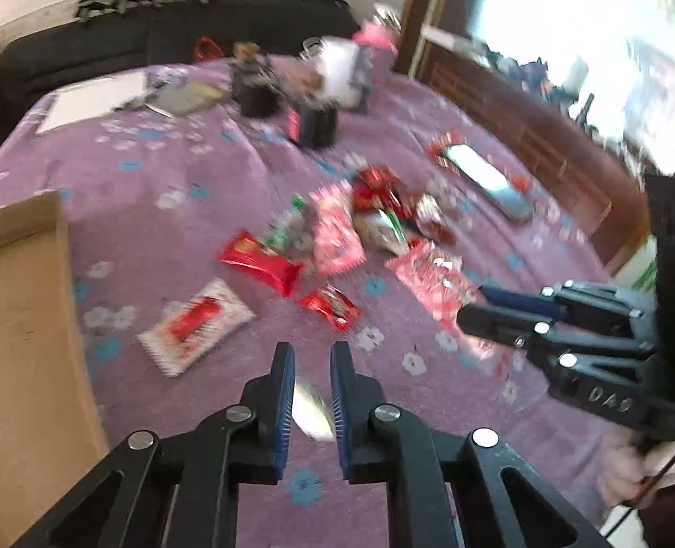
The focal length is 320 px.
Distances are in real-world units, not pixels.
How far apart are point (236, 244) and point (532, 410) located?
27.9 cm

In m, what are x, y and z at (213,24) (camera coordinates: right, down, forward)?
(-0.506, -1.067, 0.990)

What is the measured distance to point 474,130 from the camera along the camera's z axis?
21.27 inches

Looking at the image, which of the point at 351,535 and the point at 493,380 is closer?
the point at 351,535

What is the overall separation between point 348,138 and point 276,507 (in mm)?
406

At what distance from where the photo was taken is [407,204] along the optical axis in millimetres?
317

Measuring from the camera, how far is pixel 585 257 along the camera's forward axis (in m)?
0.383

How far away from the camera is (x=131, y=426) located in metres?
0.147

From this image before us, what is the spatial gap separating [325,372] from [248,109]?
36.3cm

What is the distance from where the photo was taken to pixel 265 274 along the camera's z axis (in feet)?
0.757

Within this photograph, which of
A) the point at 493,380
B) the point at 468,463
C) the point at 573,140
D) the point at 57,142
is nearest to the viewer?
the point at 468,463

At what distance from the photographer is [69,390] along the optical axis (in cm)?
14.0

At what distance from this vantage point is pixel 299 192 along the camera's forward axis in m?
0.311

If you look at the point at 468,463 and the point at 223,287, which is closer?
the point at 468,463

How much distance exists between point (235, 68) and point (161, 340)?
0.424m

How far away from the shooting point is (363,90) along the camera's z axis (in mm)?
451

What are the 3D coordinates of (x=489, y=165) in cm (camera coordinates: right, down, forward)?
(25.0, -17.4, 46.1)

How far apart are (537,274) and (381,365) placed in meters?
0.237

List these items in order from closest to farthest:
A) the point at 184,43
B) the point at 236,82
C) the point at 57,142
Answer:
the point at 57,142 < the point at 236,82 < the point at 184,43

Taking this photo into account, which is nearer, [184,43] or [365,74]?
[365,74]

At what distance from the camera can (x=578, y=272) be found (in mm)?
360

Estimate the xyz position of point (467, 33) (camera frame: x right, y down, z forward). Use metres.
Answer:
(0.663, -1.161, 1.151)

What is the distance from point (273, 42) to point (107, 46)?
0.750m
